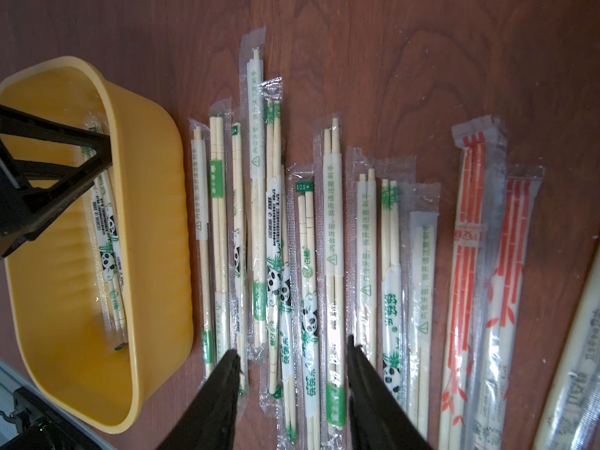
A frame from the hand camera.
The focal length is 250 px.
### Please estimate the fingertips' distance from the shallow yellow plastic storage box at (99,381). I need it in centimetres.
Approximately 23.4 cm

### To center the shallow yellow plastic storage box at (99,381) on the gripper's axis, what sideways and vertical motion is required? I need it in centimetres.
Left by 17.8 cm, down by 13.0 cm

